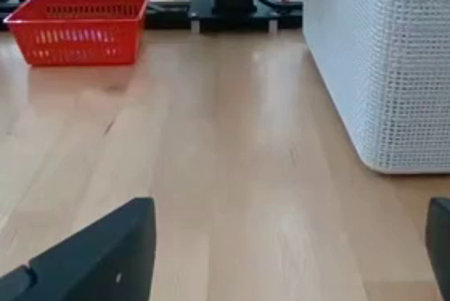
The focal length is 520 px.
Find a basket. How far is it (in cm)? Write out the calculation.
Pixel: (79, 28)
Edge pixels: (10, 31), (144, 29)
Size in pixels = √((144 − 10)² + (31 − 29)²) = 134 px
True size ≈ 14.7 cm
Depth = focal length × true size ÷ size in pixels = 520 × 14.7 ÷ 134 = 57.0 cm
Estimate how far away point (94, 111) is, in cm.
50.7
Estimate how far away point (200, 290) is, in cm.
30.4
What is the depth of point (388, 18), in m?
0.335
